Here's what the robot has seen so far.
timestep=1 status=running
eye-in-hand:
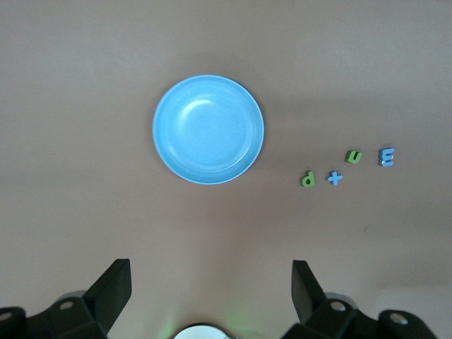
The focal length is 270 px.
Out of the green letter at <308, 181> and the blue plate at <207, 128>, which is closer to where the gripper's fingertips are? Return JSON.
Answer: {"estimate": "blue plate"}
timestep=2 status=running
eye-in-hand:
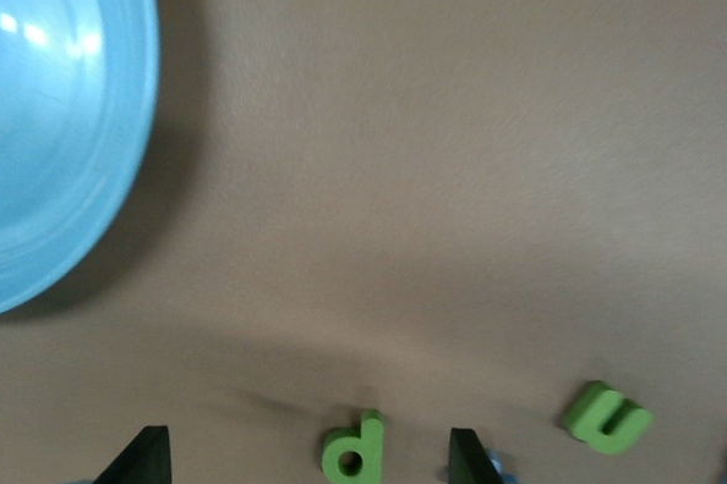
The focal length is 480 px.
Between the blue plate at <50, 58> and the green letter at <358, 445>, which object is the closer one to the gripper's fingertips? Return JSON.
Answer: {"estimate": "green letter"}
